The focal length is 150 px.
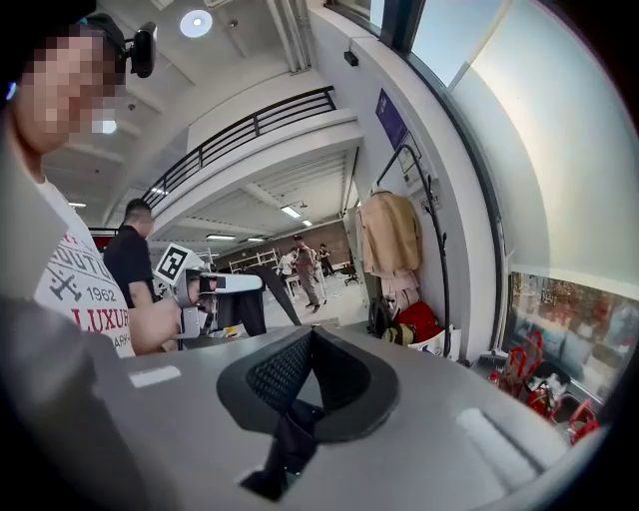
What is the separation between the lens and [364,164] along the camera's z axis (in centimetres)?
205.0

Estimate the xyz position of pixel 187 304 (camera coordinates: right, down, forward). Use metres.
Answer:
(-0.202, 0.081, 0.184)

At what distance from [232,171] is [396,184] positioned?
2.279 meters

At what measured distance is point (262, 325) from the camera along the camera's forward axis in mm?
238

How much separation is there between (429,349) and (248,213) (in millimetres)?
4737

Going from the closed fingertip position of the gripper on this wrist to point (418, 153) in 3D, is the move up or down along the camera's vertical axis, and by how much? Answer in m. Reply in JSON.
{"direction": "up", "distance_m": 0.724}

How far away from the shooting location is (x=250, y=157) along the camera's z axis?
1925 millimetres

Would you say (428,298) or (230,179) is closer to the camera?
(428,298)

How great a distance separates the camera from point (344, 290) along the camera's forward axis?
4268 mm

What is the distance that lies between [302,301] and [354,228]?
2939mm

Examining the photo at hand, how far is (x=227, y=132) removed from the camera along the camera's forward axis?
2.185 m

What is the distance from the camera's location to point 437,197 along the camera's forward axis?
0.833m

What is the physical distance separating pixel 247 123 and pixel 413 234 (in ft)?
10.570

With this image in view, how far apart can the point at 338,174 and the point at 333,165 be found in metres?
0.497

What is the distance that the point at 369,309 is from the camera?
1.621 metres

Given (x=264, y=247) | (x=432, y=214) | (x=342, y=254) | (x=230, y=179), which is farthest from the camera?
(x=264, y=247)

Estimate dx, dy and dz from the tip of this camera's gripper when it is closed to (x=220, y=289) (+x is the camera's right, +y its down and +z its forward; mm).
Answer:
(-148, 6, 106)

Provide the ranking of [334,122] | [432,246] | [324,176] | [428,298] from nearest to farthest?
1. [432,246]
2. [428,298]
3. [334,122]
4. [324,176]

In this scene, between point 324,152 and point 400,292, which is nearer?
point 400,292

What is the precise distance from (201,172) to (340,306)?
12.389 ft

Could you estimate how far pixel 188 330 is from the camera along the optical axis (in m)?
0.177

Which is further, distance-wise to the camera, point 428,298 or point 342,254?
point 342,254

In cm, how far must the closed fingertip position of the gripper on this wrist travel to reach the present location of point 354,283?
479.3

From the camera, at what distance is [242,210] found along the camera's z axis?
3.808 m

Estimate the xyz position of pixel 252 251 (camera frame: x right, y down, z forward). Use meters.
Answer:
(-2.803, -0.077, 6.151)

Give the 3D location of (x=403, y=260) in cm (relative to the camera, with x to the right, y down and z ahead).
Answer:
(78.4, 7.5, 126.6)

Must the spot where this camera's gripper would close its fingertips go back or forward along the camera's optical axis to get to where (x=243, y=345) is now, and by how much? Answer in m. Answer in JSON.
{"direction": "back", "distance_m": 0.038}
